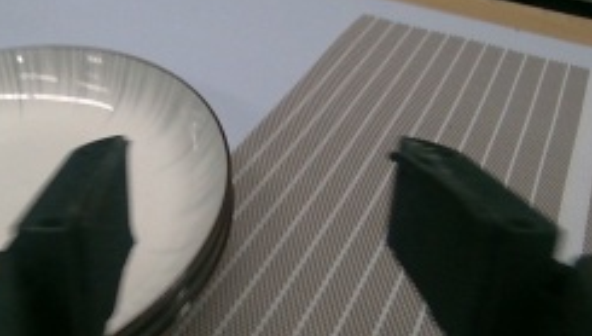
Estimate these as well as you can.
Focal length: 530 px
Of the spot at 556,305 and the spot at 271,315, which one is farther from the camera?
The spot at 271,315
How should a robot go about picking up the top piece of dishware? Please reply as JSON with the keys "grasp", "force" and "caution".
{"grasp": "pinch the rim of the top piece", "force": "gentle but firm", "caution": "lift slowly and keep it level, as it may be breakable and there are others beneath it"}
how far away is the spot at 368,71 from the camera in this shot
34.3 cm
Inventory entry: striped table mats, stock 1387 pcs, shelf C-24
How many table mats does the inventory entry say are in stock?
1387 pcs
please estimate depth for the spot at 443,221
8.5 cm
distance from camera to the striped placemat at 382,284?
22.2 cm
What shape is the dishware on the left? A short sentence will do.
The dishware on the left is round.
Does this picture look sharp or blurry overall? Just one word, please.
Blurry
